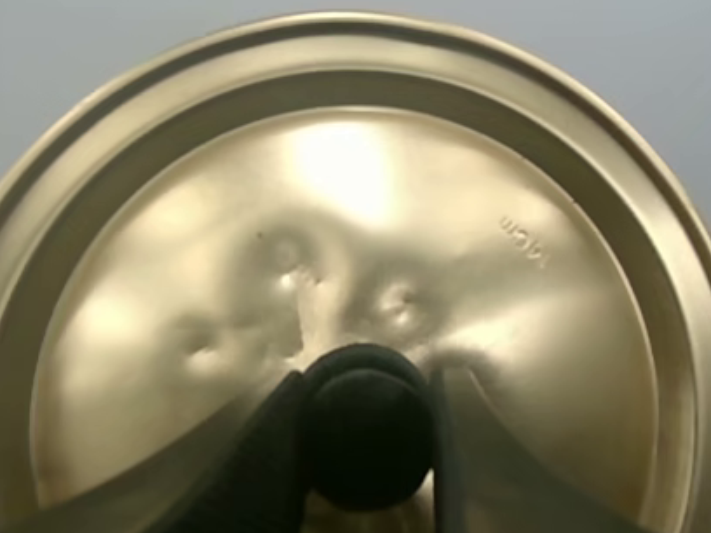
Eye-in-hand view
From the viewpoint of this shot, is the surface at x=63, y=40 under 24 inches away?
yes
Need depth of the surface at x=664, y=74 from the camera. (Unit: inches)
approximately 15.7 inches
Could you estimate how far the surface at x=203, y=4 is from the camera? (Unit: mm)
approximately 393 millimetres
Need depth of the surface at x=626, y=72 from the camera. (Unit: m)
approximately 0.396 metres
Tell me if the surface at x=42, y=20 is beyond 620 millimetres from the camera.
no
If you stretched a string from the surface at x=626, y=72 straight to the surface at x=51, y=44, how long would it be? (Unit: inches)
approximately 13.2 inches
